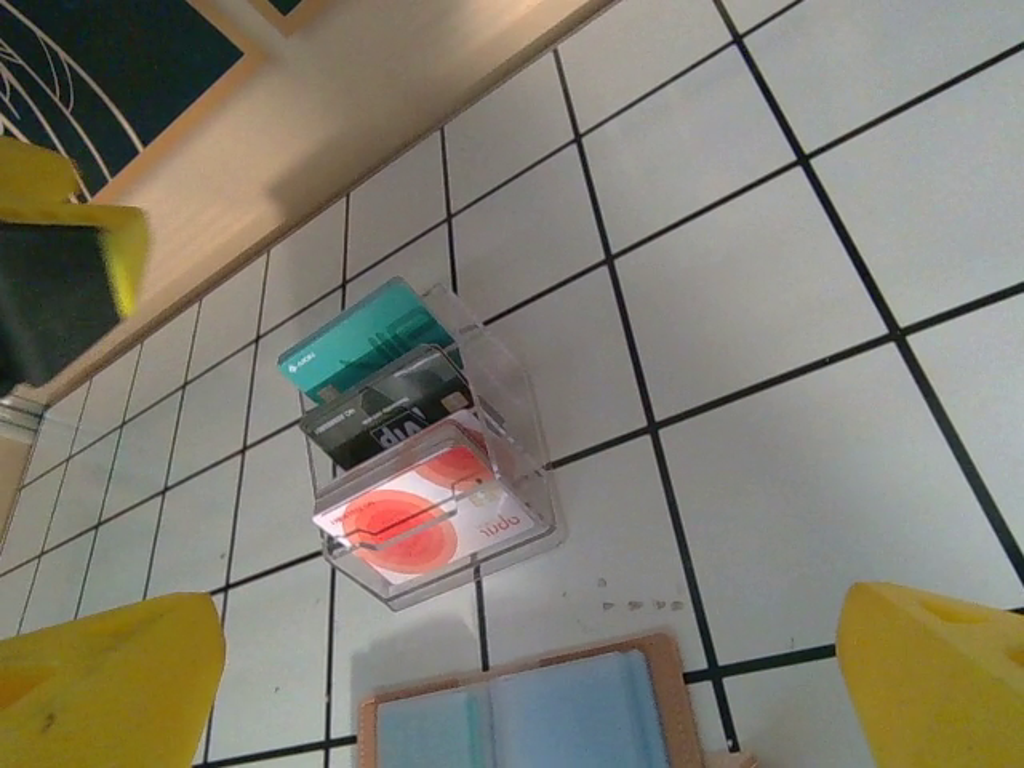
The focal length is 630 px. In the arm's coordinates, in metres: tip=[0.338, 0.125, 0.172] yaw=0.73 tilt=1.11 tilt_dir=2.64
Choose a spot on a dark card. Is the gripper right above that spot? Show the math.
Dark card: at (392, 420)
Spot straight below the gripper: (799, 701)
Gap right in the picture ≈ -0.142 m
Gap up in the picture ≈ 0.125 m
Picture right, in the arm's axes = (cos(yaw), sin(yaw)) = (cos(0.73), sin(0.73)) = (0.745, 0.667)
Picture up, in the arm's axes = (-sin(yaw), cos(yaw)) = (-0.667, 0.745)
Move = gap right × picture right + gap up × picture up = -0.142 × (0.745, 0.667) + 0.125 × (-0.667, 0.745) = (-0.189, -0.002) m
Target = tip + move = (0.338, 0.125) + (-0.189, -0.002) = (0.149, 0.123) m
Distance to move = √((-0.189)² + (-0.002)²) = 0.189 m
Lined up (within 0.02 m)? 0.189 ≥ 0.02, so no
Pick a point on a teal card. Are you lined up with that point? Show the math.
Teal card: at (360, 344)
Spot straight below the gripper: (799, 701)
Gap right in the picture ≈ -0.149 m
Gap up in the picture ≈ 0.162 m
Picture right, in the arm's axes = (cos(yaw), sin(yaw)) = (cos(0.73), sin(0.73)) = (0.745, 0.667)
Picture up, in the arm's axes = (-sin(yaw), cos(yaw)) = (-0.667, 0.745)
Move = gap right × picture right + gap up × picture up = -0.149 × (0.745, 0.667) + 0.162 × (-0.667, 0.745) = (-0.219, 0.021) m
Target = tip + move = (0.338, 0.125) + (-0.219, 0.021) = (0.119, 0.146) m
Distance to move = √((-0.219)² + 0.021²) = 0.220 m
Lined up (within 0.02 m)? 0.220 ≥ 0.02, so no
